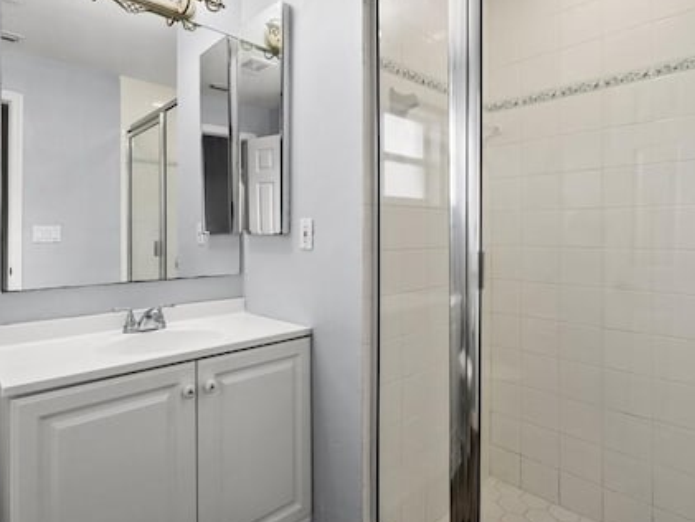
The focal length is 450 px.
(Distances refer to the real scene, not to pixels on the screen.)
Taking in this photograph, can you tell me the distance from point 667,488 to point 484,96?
5.16 feet

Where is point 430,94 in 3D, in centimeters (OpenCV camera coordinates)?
(27, -56, 151)

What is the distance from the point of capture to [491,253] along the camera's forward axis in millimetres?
1516

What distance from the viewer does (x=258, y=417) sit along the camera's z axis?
1.55m

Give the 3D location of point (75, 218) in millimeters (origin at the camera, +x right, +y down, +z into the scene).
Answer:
(-985, -153, 1565)

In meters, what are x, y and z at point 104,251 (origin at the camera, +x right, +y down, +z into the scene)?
(-0.91, -0.04, 1.64)

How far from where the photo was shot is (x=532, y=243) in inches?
75.9

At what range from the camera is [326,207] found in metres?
1.67

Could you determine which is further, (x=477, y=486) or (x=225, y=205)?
(x=225, y=205)

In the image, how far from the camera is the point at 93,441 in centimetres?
118

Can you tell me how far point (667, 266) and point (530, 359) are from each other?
2.04ft

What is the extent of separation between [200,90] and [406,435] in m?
1.59

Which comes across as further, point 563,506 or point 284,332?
point 563,506

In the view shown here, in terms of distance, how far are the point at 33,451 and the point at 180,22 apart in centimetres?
161

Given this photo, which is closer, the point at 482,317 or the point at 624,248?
the point at 482,317

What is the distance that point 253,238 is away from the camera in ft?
6.59

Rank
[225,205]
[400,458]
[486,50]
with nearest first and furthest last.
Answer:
[486,50] < [400,458] < [225,205]

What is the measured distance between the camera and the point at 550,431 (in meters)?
2.04

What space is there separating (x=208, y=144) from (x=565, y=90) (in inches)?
58.4

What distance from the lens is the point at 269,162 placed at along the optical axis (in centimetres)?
183

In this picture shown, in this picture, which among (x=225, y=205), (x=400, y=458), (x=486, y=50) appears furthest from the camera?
(x=225, y=205)

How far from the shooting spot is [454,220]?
4.67 ft

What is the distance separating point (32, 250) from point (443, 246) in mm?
1373
